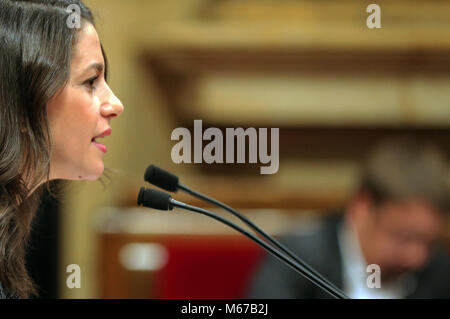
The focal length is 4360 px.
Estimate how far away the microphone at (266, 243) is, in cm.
434.0
